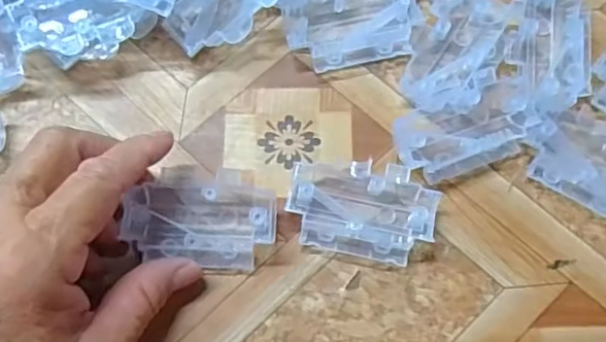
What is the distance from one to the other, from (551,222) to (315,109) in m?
0.127

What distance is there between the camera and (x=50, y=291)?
0.696 ft

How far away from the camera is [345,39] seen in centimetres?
31.1

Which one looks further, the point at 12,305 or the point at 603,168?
the point at 603,168

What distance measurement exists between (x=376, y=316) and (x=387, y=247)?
32mm

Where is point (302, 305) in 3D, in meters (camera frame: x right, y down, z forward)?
(0.000, 0.062, 0.278)

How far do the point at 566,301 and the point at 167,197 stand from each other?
192 millimetres

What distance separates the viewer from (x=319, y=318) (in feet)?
0.906

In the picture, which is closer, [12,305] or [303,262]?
[12,305]

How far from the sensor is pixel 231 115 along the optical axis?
303 millimetres

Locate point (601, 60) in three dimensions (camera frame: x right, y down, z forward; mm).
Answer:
(151, -56, 307)

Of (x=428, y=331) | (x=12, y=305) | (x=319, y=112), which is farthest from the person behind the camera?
(x=319, y=112)

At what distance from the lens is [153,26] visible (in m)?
0.308

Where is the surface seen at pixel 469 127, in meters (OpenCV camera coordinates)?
(0.082, -0.021, 0.298)

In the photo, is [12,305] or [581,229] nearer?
[12,305]

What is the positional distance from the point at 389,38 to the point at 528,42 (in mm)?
70

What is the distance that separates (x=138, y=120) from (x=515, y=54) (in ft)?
0.633

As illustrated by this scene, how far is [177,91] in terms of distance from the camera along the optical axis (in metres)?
0.305

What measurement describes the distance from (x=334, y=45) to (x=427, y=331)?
0.147 metres

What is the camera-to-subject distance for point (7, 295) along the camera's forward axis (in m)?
0.205

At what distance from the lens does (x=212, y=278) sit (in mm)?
281

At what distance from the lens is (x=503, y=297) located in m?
0.279

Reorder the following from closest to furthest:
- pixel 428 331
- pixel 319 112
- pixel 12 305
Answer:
pixel 12 305
pixel 428 331
pixel 319 112
